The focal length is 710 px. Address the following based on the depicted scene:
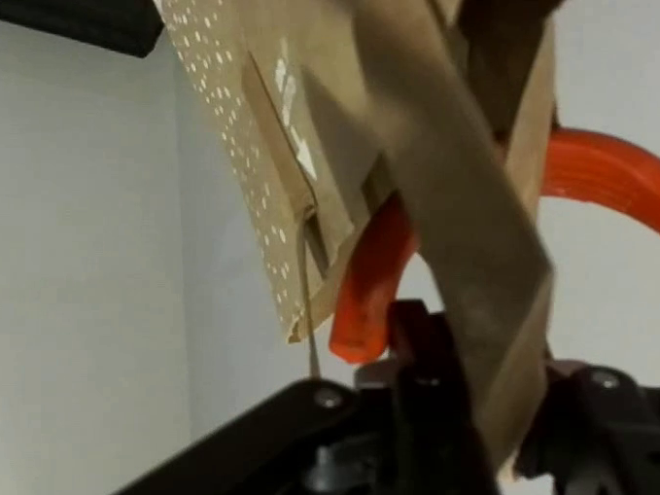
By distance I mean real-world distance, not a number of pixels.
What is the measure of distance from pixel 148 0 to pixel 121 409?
699 mm

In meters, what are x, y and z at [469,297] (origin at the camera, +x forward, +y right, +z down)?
(0.129, 0.025, 0.009)

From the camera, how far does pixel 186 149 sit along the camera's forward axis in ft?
4.587

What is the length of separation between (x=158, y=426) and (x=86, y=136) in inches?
22.17

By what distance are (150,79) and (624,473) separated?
1473 millimetres

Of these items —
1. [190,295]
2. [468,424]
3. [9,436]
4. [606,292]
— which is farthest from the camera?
[190,295]

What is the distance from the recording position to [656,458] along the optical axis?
0.325ft

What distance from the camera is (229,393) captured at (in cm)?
115.4

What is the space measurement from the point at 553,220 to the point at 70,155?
3.195 ft

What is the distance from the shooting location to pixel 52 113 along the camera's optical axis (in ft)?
4.379

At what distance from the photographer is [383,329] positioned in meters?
0.178

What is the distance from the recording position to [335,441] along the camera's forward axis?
0.114 m

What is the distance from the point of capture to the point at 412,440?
0.337ft

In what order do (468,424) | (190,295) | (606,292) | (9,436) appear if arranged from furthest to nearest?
(190,295)
(9,436)
(606,292)
(468,424)

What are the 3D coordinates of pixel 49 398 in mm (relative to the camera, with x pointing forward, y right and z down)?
(1171, -471, 253)

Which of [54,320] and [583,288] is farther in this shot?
[54,320]

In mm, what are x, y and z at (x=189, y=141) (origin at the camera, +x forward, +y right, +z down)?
(1383, -273, -204)

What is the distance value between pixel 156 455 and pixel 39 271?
1.251ft

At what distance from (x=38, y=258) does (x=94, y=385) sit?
0.805 feet

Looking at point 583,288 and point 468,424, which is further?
point 583,288

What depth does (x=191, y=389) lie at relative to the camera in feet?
4.187

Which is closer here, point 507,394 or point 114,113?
point 507,394

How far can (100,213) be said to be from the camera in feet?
4.337
